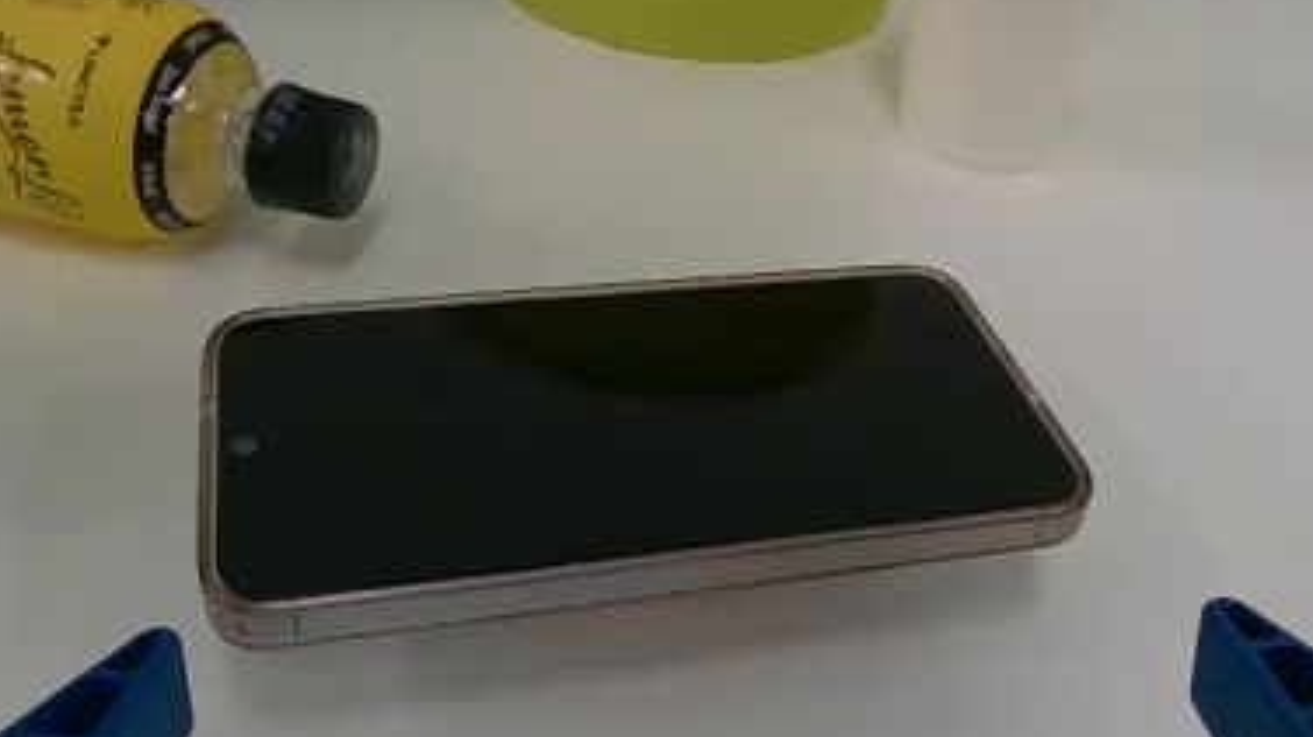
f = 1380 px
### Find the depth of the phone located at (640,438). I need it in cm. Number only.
25.8

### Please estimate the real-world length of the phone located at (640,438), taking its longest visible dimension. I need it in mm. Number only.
161

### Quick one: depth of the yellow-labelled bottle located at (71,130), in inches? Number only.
12.6

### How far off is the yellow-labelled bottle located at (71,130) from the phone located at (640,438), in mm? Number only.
164

